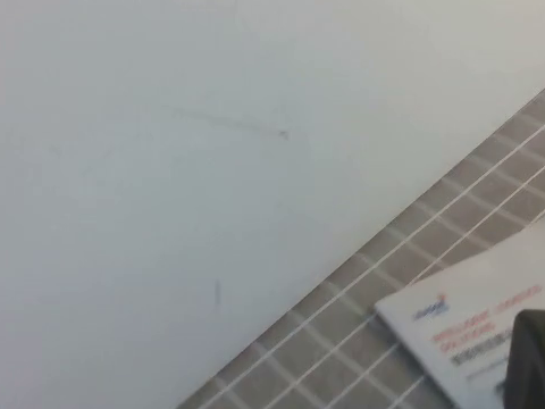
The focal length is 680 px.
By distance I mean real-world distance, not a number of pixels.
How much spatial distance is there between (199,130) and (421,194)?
0.342 meters

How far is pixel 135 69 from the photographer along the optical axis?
420 millimetres

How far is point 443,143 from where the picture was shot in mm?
704

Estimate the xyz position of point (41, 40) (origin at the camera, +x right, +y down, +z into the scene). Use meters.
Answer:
(-0.122, -0.087, 0.367)

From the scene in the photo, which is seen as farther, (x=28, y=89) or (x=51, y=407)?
(x=51, y=407)

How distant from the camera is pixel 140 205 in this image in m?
0.477

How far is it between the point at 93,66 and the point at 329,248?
32.6 centimetres

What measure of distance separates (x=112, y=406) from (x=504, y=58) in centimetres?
50.5

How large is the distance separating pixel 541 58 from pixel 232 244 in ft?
1.418

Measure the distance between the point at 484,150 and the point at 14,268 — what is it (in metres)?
0.572

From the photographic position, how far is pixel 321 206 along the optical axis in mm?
615

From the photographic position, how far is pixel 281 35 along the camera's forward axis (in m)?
0.489

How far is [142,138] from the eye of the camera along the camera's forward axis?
448mm

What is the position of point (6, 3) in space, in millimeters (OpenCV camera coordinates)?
(-132, -100, 345)

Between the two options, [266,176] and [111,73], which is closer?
[111,73]

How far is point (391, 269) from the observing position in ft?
2.320

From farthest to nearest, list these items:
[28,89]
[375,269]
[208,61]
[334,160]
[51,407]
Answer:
[375,269]
[334,160]
[51,407]
[208,61]
[28,89]

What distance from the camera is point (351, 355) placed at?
0.643m

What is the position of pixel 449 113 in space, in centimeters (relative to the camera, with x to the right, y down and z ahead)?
(17.8, -9.2, 68.4)

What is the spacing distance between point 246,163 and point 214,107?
64 mm

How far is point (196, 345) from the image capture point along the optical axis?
59.5 centimetres

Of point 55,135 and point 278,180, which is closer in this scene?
point 55,135

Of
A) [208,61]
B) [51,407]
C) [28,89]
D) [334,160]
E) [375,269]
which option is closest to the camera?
[28,89]
